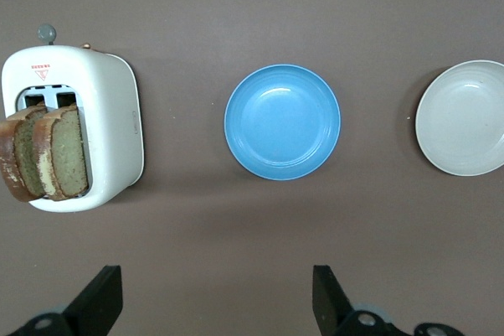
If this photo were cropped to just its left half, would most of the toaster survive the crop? Yes.
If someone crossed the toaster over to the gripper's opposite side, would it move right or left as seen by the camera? Right.
